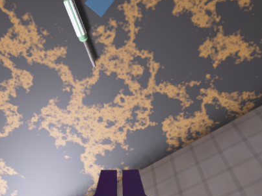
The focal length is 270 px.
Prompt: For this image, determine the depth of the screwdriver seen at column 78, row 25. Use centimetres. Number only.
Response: 41.3

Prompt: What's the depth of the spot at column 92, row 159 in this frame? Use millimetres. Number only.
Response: 543

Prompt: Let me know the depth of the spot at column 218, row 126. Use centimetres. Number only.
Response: 51.8

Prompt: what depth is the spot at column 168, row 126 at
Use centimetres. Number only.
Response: 51.4

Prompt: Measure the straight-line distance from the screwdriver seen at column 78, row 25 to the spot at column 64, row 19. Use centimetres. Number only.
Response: 2.8

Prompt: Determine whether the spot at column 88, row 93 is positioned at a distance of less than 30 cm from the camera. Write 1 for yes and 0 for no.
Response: 0

